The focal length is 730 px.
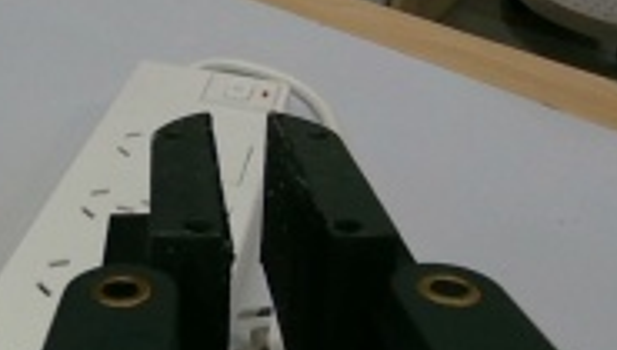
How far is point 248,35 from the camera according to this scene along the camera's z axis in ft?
1.57

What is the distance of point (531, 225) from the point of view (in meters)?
0.36

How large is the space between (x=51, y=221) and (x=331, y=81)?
211mm

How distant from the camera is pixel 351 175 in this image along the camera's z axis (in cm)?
9.1

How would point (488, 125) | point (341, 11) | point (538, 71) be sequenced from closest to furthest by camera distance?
point (488, 125) < point (538, 71) < point (341, 11)

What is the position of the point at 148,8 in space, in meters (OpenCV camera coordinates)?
(-0.113, -0.118, 0.496)

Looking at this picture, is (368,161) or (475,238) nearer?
(475,238)

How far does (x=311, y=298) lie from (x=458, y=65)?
0.46 metres

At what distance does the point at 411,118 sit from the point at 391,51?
7.5cm

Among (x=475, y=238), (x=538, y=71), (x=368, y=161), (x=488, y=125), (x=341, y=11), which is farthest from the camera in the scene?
(x=341, y=11)

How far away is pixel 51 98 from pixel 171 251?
0.35 metres

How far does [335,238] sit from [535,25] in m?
1.93

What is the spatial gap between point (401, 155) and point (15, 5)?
0.946 feet

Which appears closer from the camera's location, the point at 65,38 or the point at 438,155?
the point at 438,155

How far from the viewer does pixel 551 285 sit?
335mm

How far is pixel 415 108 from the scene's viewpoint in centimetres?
43.2

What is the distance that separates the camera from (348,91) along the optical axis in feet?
1.44

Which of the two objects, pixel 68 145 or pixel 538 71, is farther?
pixel 538 71

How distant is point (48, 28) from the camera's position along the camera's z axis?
1.505 feet

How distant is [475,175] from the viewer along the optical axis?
0.39 metres

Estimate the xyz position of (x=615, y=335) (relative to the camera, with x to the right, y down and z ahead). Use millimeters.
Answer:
(119, 63, 318)

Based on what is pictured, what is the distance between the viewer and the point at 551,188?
1.274 ft

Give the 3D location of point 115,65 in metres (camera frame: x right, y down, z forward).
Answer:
(-0.119, -0.068, 0.431)
